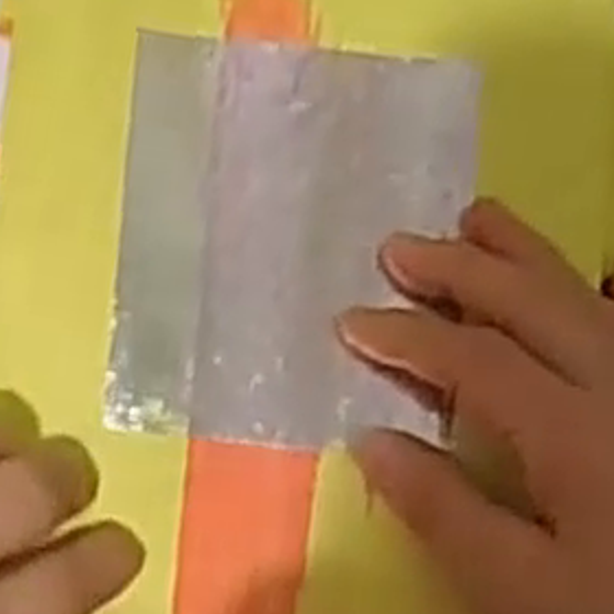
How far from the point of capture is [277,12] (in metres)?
0.43

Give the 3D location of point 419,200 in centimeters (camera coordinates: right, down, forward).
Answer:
(2.9, -2.7, 42.6)

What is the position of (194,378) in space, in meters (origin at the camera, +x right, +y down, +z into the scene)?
(-0.028, 0.018, 0.408)

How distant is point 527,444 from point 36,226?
135mm

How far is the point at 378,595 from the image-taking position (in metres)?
0.40

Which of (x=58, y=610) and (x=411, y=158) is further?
(x=411, y=158)

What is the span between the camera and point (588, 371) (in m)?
0.40

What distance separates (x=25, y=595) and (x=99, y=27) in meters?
0.16

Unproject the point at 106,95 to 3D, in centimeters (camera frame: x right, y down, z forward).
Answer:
(-5.2, -5.5, 42.2)

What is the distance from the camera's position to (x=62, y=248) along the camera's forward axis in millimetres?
410

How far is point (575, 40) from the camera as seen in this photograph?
0.44 metres

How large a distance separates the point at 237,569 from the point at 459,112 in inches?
5.19

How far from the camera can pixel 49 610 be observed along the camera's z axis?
0.35 m

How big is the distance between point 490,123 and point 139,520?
13.7 cm

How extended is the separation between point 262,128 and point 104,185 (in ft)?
0.14

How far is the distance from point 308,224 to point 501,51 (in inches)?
2.69

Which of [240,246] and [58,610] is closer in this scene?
[58,610]

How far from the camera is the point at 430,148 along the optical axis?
430mm

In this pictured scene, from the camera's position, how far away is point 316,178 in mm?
427

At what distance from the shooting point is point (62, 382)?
0.40m
